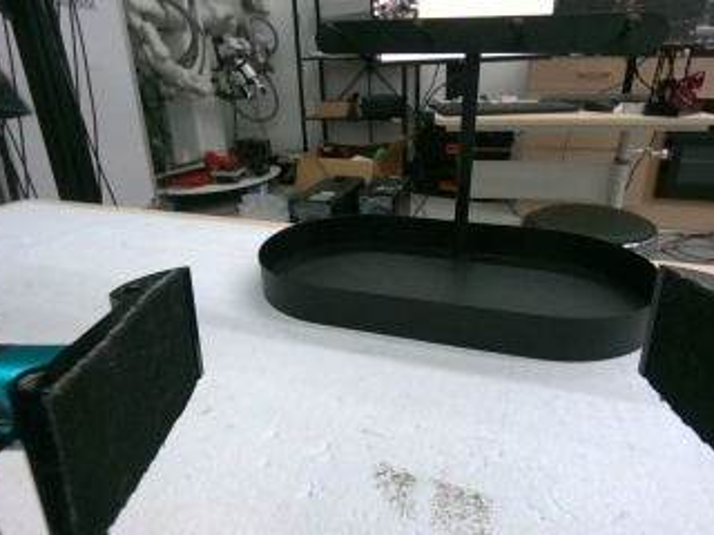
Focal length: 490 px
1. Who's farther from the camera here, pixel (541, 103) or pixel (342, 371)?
pixel (541, 103)
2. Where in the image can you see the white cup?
not visible
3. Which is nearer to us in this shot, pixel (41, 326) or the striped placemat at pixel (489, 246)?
not in the image
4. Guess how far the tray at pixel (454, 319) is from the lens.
1.0 feet
